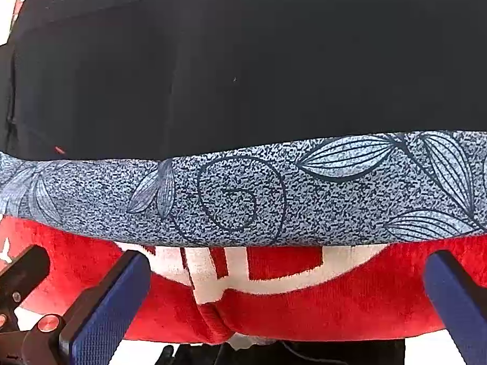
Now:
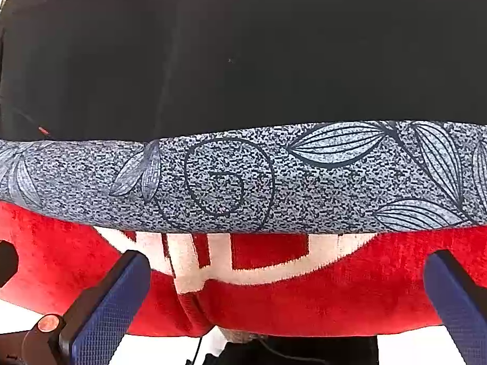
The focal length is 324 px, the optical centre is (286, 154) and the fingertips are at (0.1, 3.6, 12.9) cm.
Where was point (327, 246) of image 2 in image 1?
[340, 257]
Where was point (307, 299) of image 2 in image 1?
[323, 307]
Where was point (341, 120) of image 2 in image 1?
[349, 134]
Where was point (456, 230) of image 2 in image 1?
[467, 239]
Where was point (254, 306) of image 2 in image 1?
[272, 313]
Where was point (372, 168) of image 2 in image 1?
[382, 181]
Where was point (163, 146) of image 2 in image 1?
[176, 165]
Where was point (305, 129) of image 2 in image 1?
[314, 145]
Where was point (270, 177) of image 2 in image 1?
[281, 192]
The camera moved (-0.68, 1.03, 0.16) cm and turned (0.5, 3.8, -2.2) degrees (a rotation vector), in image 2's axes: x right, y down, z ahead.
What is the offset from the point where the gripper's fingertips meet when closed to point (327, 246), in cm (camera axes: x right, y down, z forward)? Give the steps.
Same point in image 1: (340, 257)
Lens distortion: too large to triangulate
Depth by eye ≈ 19.5 cm
Right of the camera ≈ 2.5 cm
Down from the camera ≈ 5.8 cm
From the fingertips = (right, down, depth) - fingertips = (2.5, 5.8, 19.5) - (0.1, 3.6, 12.9) = (2.4, 2.2, 6.6) cm
Is that point where the fingertips would close? no
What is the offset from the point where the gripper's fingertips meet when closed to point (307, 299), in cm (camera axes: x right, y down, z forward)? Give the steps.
Same point in image 1: (323, 307)
Lens distortion: too large to triangulate
Depth by eye ≈ 20.3 cm
Right of the camera ≈ 1.4 cm
Down from the camera ≈ 9.8 cm
From the fingertips = (right, down, depth) - fingertips = (1.4, 9.8, 20.3) - (0.1, 3.6, 12.9) = (1.3, 6.2, 7.4) cm
Is that point where the fingertips would close? no
